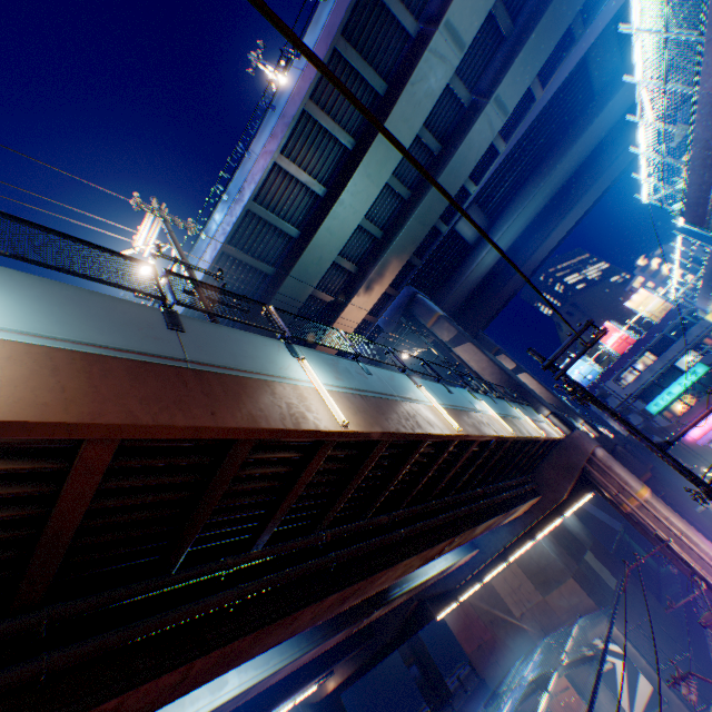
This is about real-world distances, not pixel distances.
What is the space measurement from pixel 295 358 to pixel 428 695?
47.3 metres

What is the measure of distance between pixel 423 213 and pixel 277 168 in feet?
31.0

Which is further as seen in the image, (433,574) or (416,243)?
(416,243)

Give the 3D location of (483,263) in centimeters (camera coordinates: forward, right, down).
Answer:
(3183, 1139, -831)

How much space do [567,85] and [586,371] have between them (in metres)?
36.8

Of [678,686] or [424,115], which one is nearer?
[424,115]

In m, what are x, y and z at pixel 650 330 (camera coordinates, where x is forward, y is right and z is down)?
(45.44, 37.56, -3.19)

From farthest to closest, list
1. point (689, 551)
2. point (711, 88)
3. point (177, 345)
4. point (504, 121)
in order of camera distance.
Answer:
point (504, 121)
point (689, 551)
point (711, 88)
point (177, 345)

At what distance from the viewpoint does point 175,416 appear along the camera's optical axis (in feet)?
13.9

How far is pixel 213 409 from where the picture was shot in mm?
4734

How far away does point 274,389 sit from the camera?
238 inches

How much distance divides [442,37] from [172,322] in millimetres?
18925

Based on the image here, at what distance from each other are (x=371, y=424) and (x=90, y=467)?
4639 millimetres

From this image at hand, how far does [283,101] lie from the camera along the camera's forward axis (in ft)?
57.2

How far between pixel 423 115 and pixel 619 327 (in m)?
46.7

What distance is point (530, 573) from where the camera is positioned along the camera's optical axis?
97.9 feet

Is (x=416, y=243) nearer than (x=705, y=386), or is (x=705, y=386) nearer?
(x=416, y=243)

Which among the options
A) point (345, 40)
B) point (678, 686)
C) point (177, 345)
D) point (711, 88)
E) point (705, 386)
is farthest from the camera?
point (705, 386)

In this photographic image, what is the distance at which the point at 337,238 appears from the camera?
67.2ft

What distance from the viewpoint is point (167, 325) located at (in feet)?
18.2

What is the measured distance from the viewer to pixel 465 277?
3191 cm

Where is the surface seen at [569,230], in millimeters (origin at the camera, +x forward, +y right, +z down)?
(39562, 23676, -13909)

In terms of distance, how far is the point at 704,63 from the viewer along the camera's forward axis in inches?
417
